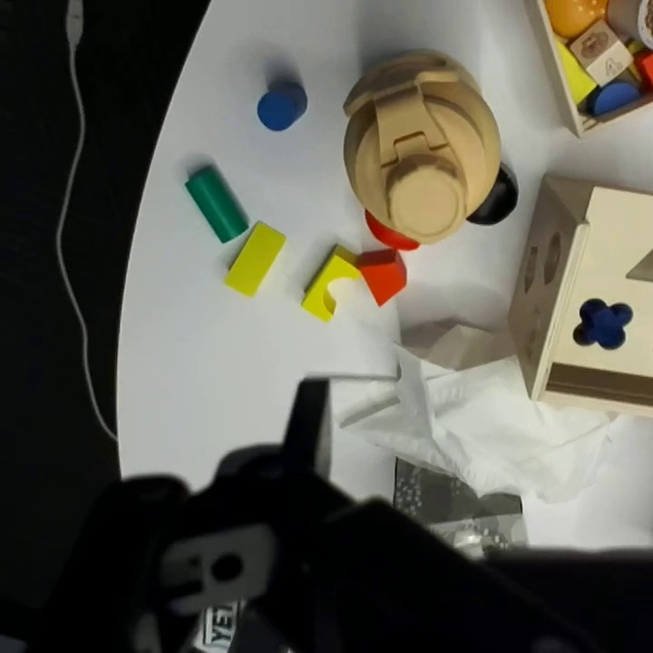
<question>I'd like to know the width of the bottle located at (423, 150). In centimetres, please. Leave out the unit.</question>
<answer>8.7</answer>
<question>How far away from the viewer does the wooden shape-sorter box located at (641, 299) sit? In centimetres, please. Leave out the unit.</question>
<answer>48.3</answer>
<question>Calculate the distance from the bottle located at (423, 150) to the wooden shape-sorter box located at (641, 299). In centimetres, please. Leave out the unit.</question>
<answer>23.5</answer>
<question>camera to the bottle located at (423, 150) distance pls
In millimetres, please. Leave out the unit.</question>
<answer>334</answer>
